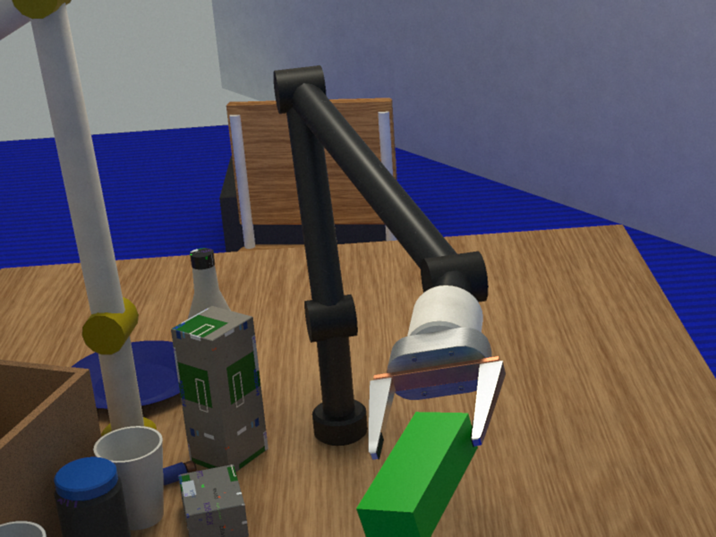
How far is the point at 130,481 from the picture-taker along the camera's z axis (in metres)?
1.33

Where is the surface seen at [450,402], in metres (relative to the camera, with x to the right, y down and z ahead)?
(0.122, 0.176, 1.582)

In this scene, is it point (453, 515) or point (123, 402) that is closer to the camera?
point (453, 515)

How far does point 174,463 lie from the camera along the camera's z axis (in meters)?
1.49

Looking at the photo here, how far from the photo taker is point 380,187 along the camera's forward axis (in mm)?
1293

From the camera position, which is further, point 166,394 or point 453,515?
point 166,394

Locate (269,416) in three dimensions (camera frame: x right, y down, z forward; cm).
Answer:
(-11.6, 19.5, 158.1)

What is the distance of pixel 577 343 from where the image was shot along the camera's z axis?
1711 millimetres

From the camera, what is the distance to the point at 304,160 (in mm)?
1439

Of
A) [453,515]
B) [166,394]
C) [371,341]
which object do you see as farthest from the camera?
[371,341]

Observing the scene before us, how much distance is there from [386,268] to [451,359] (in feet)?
3.15

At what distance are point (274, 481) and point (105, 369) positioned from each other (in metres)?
0.25

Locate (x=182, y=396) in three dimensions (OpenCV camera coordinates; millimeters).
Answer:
(-213, 156, 1453)

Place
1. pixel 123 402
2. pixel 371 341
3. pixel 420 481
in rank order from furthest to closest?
1. pixel 371 341
2. pixel 123 402
3. pixel 420 481

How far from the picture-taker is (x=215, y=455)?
1.46m

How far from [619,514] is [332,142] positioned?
1.720 ft

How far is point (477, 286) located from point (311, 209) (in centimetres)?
31.7

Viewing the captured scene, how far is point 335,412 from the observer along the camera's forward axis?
1495 millimetres

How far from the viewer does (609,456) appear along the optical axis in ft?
4.71

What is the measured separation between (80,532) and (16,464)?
10.1 centimetres

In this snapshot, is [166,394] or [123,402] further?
[166,394]

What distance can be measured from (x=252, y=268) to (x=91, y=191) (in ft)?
2.29

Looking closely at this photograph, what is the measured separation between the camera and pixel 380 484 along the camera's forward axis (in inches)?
35.79
